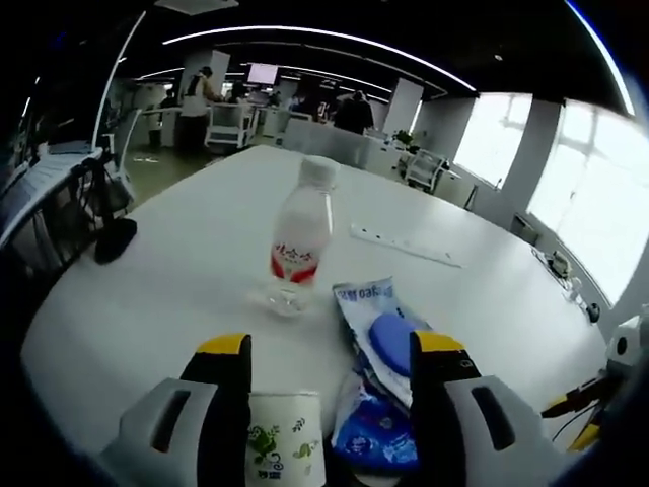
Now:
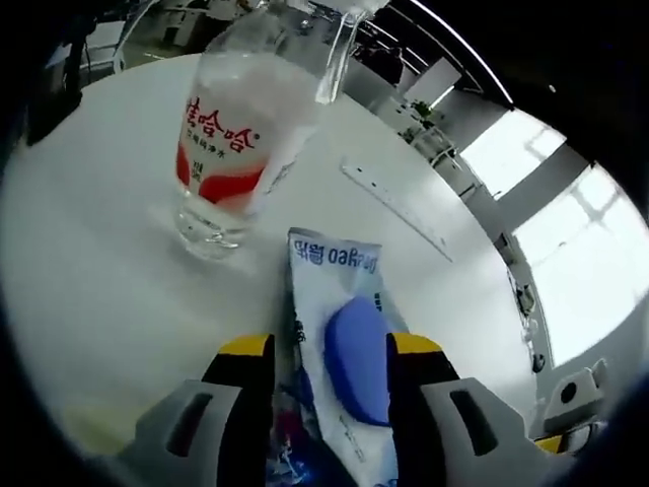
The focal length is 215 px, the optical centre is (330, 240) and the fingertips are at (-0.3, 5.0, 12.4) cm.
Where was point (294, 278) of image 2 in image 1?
[343, 311]
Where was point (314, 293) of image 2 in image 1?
[357, 316]
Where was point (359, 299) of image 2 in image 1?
[386, 313]
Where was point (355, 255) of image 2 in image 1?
[375, 289]
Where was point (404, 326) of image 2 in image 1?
[423, 322]
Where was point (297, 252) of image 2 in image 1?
[341, 297]
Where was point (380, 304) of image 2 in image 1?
[402, 314]
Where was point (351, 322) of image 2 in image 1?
[383, 325]
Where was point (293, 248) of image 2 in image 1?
[338, 296]
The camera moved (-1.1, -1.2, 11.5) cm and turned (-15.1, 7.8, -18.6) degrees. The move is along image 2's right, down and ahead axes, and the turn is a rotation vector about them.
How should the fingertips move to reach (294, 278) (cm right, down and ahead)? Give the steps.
Match in image 1: (343, 311)
Lens distortion: too large to triangulate
Depth ~ 14.3 cm
Right of the camera = (x - centre x) * depth / focal length = (294 - 330) * 14.3 / 215 = -2.4 cm
Down from the camera = (y - centre y) * depth / focal length = (278 - 240) * 14.3 / 215 = 2.5 cm
Offset = (right, down, depth) - fingertips = (-2.4, 2.5, 14.3) - (-0.3, 5.0, 12.4) = (-2.1, -2.5, 1.9) cm
Would the fingertips close on that exact spot? no
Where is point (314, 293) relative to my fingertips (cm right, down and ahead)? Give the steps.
Match in image 1: (357, 316)
Lens distortion: too large to triangulate
Depth ~ 14.5 cm
Right of the camera = (x - centre x) * depth / focal length = (314 - 330) * 14.5 / 215 = -1.1 cm
Down from the camera = (y - centre y) * depth / focal length = (293 - 240) * 14.5 / 215 = 3.6 cm
Offset = (right, down, depth) - fingertips = (-1.1, 3.6, 14.5) - (-0.3, 5.0, 12.4) = (-0.8, -1.4, 2.1) cm
Would the fingertips close on that exact spot? no
